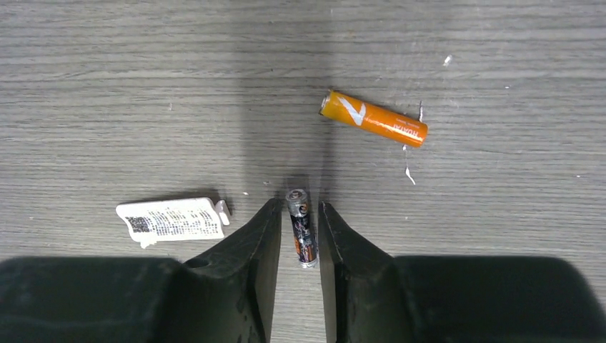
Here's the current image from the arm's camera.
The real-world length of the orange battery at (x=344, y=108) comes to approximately 4.2 cm.
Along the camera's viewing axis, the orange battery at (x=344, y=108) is 11.7 cm out.
